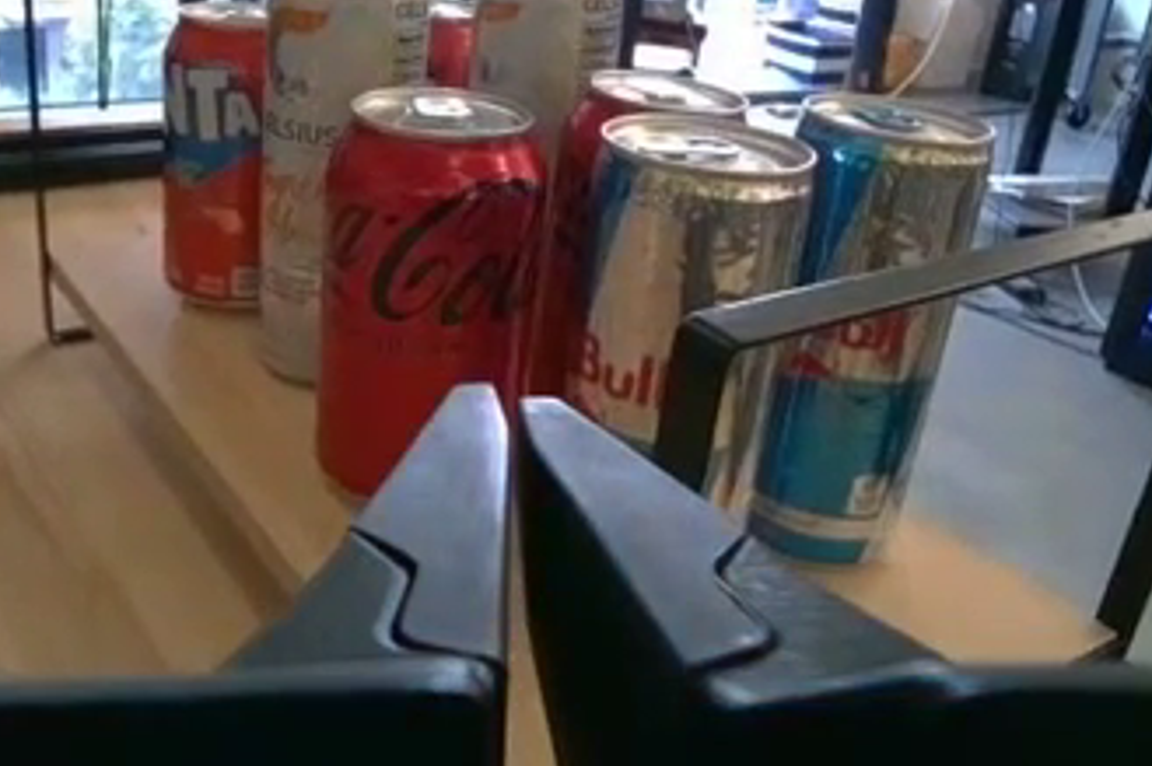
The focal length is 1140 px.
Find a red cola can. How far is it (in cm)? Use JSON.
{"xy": [432, 169], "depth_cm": 31.2}
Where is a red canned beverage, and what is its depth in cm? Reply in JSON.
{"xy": [215, 50], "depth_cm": 44.3}
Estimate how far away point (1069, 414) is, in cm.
246.8
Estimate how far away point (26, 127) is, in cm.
80.7
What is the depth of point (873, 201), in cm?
30.1
